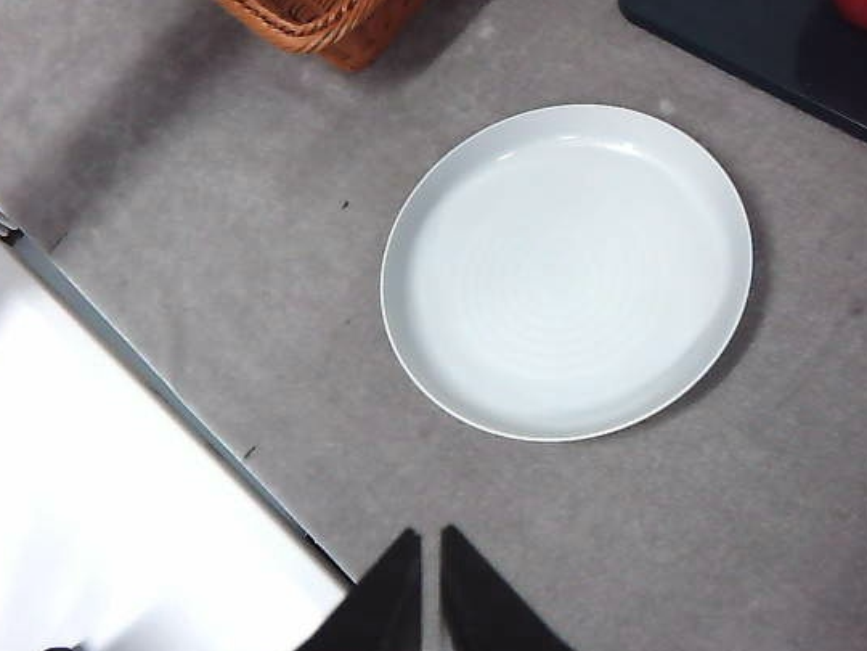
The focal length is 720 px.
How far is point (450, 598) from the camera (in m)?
0.100
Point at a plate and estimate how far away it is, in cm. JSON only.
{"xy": [447, 204], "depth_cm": 40.9}
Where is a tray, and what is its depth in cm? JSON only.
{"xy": [736, 42], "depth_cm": 38.6}
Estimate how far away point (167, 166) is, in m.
0.488
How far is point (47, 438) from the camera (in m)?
0.448
